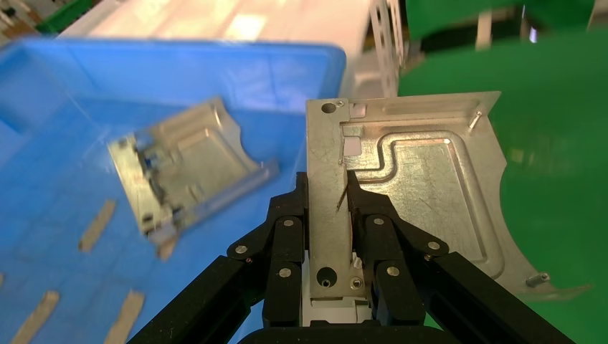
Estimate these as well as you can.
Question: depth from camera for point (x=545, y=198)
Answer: about 43.0 cm

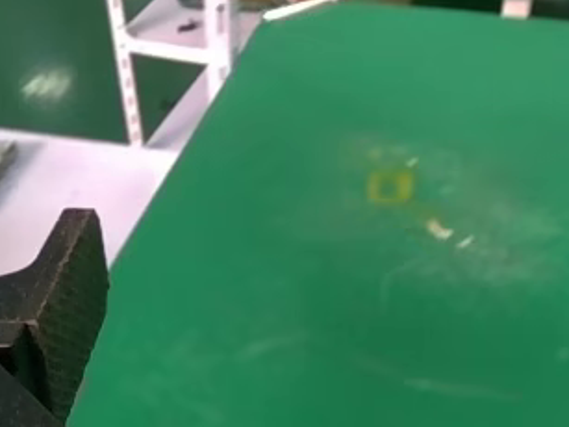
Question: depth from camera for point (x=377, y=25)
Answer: about 74.4 cm

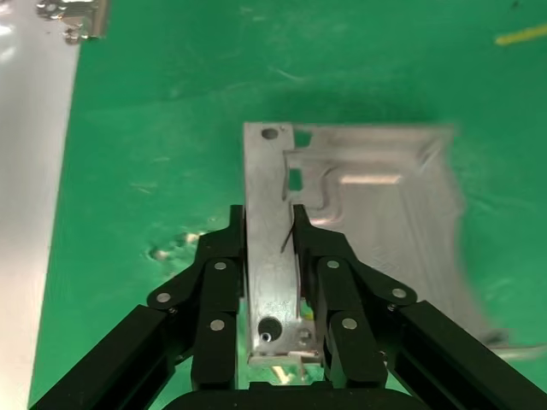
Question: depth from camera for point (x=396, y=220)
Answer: about 21.0 cm

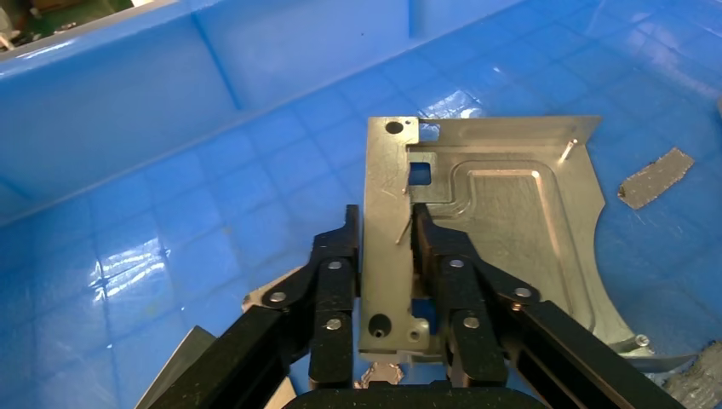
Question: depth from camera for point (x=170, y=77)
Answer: about 21.0 cm

